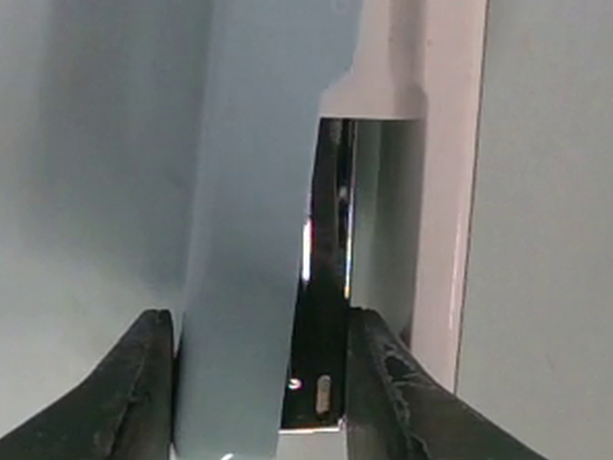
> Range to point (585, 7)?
It's about 16.5 cm away.
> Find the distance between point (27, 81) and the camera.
Roughly 14.1 cm.
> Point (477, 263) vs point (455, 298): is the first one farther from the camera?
Yes.
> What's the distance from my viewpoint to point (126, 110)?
Roughly 14.6 cm from the viewpoint.
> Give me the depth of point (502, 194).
It's about 17.1 cm away.
